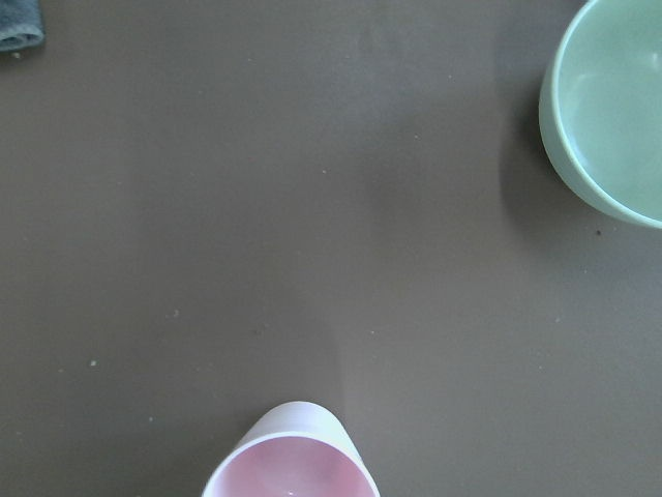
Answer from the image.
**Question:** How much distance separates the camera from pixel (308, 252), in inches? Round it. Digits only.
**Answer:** 11

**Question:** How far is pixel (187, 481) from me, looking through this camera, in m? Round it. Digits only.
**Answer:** 0.27

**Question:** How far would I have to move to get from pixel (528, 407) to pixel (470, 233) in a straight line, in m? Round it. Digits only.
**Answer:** 0.11

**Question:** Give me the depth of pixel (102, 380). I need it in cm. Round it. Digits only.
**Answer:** 27

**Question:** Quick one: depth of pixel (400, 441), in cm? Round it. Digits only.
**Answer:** 28

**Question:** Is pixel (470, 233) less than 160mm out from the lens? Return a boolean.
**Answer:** false

